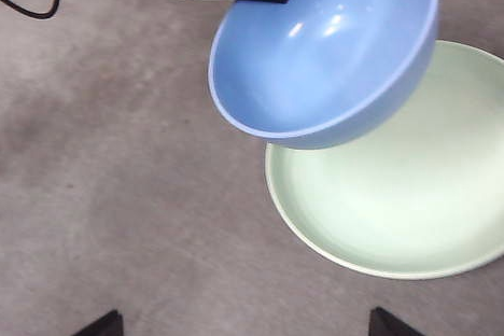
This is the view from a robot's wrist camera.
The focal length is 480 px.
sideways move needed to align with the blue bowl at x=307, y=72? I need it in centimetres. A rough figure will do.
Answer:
To be in line with the blue bowl at x=307, y=72, the fingertips should slide 4 centimetres right.
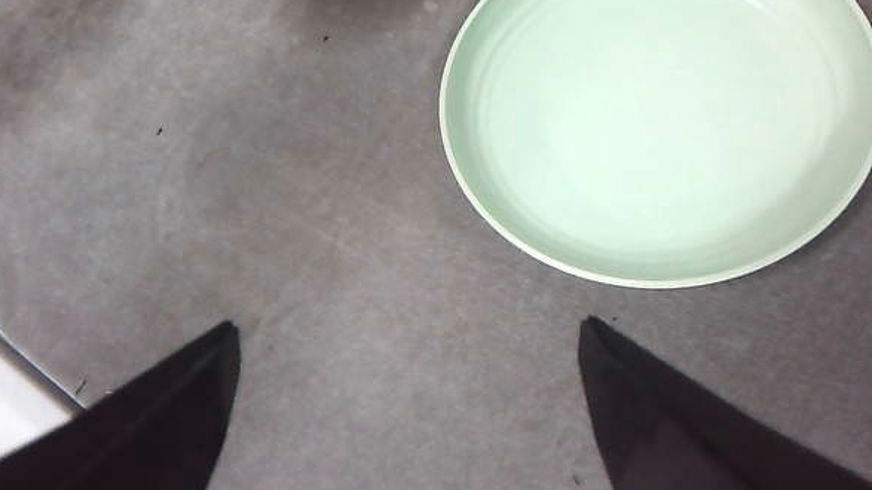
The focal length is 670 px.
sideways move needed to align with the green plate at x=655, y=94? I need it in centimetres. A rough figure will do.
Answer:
To be in line with the green plate at x=655, y=94, the fingertips should slide 12 centimetres right.
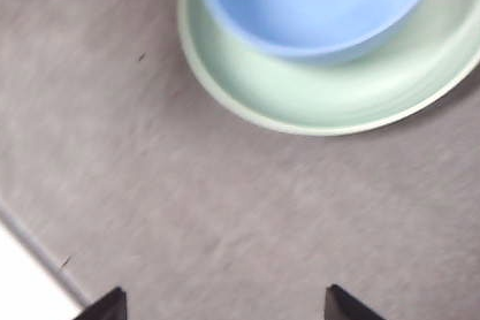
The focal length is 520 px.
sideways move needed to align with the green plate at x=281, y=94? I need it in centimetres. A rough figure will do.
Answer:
To be in line with the green plate at x=281, y=94, the fingertips should slide 4 centimetres right.
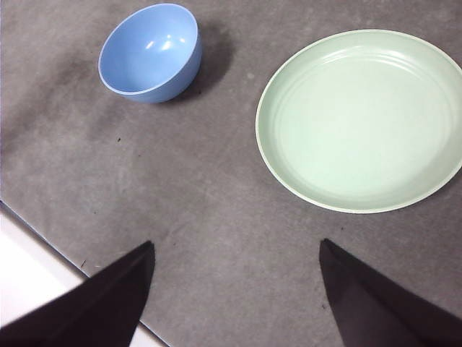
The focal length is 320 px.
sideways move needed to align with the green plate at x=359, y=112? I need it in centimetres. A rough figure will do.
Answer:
To be in line with the green plate at x=359, y=112, the fingertips should slide 13 centimetres right.
